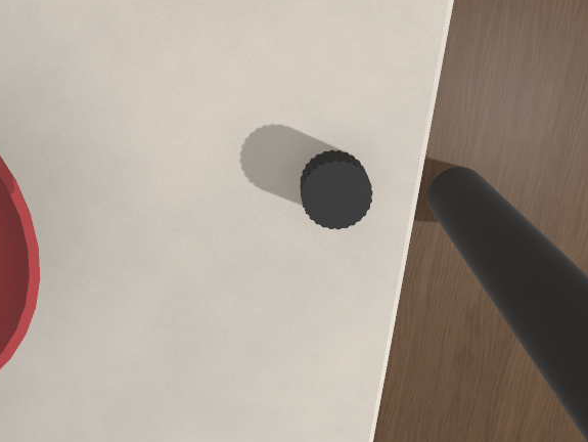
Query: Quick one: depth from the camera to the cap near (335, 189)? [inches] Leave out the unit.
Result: 7.6
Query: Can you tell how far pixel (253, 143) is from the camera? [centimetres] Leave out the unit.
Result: 20.3
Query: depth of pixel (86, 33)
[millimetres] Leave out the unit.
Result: 191
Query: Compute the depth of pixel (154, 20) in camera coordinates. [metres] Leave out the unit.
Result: 0.190
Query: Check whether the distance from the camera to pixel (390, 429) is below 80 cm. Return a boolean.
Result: false
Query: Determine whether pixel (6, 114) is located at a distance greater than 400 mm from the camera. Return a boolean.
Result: false
